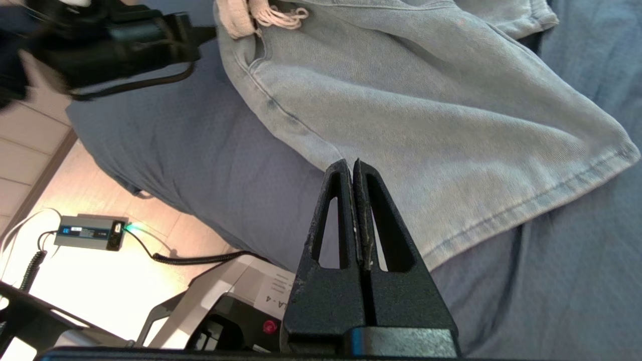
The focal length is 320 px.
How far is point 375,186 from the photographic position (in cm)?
11.6

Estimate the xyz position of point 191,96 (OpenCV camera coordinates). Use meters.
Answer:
(-0.198, -0.121, 0.472)

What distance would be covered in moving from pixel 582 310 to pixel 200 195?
470 millimetres

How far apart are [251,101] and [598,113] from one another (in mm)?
399

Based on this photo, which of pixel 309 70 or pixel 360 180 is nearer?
pixel 360 180

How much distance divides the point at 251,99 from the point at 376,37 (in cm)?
18.3

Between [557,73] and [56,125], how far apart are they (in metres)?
1.79

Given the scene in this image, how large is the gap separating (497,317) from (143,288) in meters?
1.17

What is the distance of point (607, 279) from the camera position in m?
0.32

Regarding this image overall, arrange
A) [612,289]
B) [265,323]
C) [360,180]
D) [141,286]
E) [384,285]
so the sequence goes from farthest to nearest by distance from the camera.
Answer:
1. [141,286]
2. [265,323]
3. [612,289]
4. [360,180]
5. [384,285]

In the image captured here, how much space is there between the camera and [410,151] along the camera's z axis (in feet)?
1.25

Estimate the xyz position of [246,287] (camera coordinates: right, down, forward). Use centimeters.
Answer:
(-18.6, 25.7, 75.3)

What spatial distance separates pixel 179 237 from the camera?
116.3 centimetres

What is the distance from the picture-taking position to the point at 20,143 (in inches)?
51.60

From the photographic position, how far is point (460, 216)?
35.8cm

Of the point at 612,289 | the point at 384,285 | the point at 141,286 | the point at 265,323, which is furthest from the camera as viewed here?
the point at 141,286

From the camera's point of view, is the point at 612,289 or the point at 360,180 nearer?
the point at 360,180

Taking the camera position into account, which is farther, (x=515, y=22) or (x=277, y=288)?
(x=277, y=288)

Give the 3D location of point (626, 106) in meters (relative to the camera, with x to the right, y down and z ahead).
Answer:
(0.331, -0.079, 0.353)

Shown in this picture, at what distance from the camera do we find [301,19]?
44.5cm

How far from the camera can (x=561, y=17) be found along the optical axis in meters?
0.39

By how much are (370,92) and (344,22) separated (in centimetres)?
12.0

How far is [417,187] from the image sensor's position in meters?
0.37
